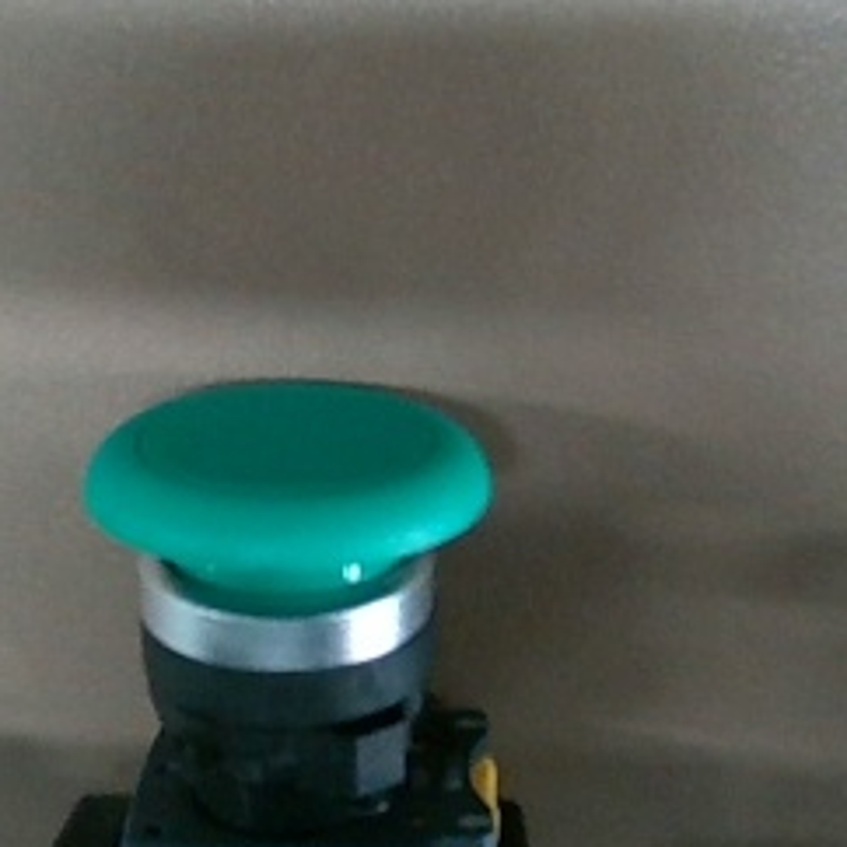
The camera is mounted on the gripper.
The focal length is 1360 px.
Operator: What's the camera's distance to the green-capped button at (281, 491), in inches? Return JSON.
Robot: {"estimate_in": 4.8}
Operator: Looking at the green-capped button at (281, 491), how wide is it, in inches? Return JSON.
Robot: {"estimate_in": 1.5}
